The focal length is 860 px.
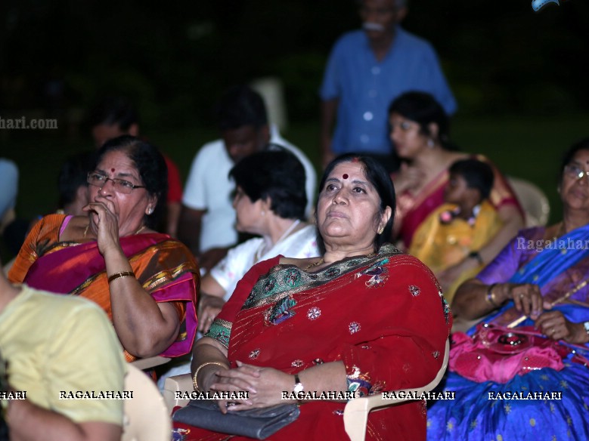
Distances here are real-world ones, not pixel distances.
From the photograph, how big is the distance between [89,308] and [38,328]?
0.43ft

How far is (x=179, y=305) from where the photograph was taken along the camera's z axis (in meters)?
3.19

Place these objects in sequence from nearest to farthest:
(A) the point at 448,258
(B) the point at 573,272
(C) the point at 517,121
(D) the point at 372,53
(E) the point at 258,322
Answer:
1. (E) the point at 258,322
2. (B) the point at 573,272
3. (A) the point at 448,258
4. (D) the point at 372,53
5. (C) the point at 517,121

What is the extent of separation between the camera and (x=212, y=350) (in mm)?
3070

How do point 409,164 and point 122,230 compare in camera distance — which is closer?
point 122,230

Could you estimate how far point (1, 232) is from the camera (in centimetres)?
577

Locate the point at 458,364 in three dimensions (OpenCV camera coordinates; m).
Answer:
(0.67, 0.59, 3.48)

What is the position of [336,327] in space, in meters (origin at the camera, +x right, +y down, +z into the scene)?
(0.14, 0.36, 2.90)

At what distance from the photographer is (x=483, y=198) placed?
4.90m

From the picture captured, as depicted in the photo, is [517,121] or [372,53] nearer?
[372,53]

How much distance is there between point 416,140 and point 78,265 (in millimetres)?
2643

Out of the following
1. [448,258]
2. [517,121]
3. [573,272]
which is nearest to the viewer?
[573,272]

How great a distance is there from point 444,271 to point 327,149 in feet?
6.92

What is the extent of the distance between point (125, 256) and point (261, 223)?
892mm

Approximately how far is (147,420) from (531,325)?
1.94m

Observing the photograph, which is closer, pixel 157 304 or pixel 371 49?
pixel 157 304

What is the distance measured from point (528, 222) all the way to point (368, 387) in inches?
115

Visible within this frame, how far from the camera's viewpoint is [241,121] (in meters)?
5.10

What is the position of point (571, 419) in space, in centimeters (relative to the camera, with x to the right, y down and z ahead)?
(103, 74, 318)

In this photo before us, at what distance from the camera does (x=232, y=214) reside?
5427 mm

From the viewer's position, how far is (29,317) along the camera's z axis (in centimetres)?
215

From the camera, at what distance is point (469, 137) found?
60.7 ft

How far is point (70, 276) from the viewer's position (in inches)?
127
